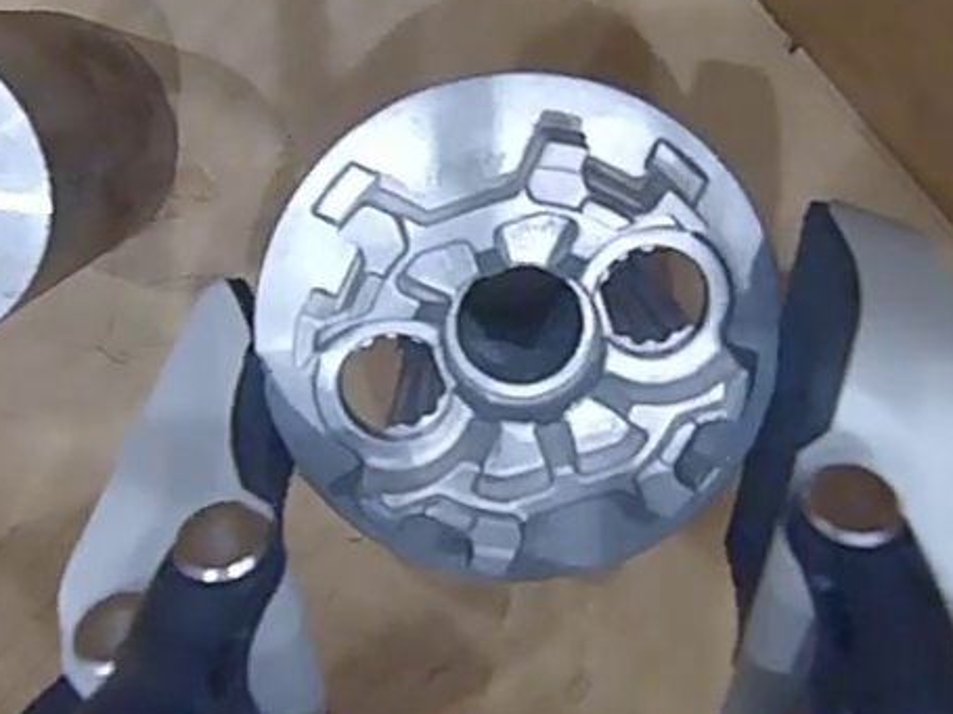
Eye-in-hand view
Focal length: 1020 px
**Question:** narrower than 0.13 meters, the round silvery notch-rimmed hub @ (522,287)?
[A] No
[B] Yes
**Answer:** B

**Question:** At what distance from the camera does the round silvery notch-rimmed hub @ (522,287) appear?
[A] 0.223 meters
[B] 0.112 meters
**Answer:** B

